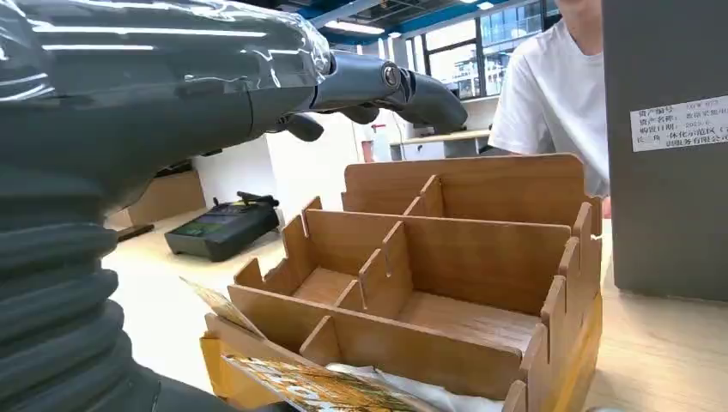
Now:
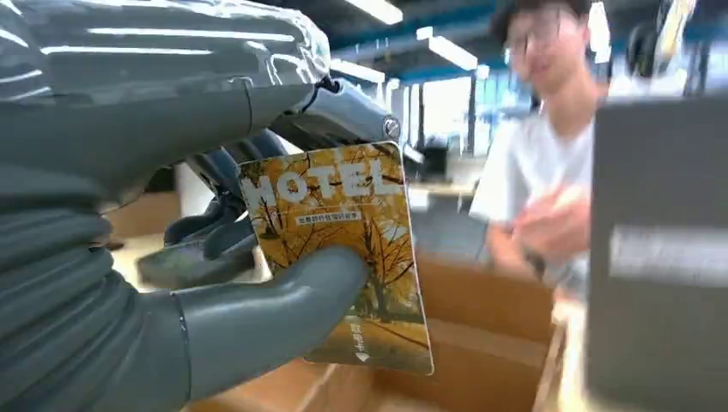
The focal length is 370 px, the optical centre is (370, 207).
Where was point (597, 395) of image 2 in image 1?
[627, 297]
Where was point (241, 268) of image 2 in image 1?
[266, 227]
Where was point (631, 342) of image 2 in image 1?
[658, 237]
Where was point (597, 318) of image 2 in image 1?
[620, 217]
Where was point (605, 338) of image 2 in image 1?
[631, 237]
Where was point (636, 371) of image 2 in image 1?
[666, 266]
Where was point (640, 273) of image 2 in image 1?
[662, 161]
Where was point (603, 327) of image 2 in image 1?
[628, 226]
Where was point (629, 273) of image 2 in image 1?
[651, 163]
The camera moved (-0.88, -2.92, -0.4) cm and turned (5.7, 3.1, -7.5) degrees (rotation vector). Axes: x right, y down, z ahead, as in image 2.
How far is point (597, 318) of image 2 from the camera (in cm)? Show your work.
Same point in image 1: (620, 217)
Lens distortion: small
With the camera's turn undone = (620, 217) rotated by (-5.7, -3.1, 7.5) degrees = (589, 284)
Disparity in y = 284 - 318 = -34 px
Pixels from centre = 284 - 207 = 77 px
Depth = (focal length * move down - pixels from centre * move ahead) / disparity = (370 * (-2.92) - 77 * (-0.4)) / (-34) = (-1080.4 - (-30.8)) / (-34) = -1049.6 / (-34) = 30.9 cm
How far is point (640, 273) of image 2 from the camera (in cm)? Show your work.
Same point in image 1: (662, 161)
Lens distortion: small
With the camera's turn undone = (662, 161) rotated by (-5.7, -3.1, 7.5) degrees = (631, 235)
Disparity in y = 235 - 273 = -38 px
Pixels from centre = 235 - 207 = 28 px
Depth = (focal length * move down - pixels from centre * move ahead) / disparity = (370 * (-2.92) - 28 * (-0.4)) / (-38) = (-1080.4 - (-11.2)) / (-38) = -1069.2 / (-38) = 28.1 cm
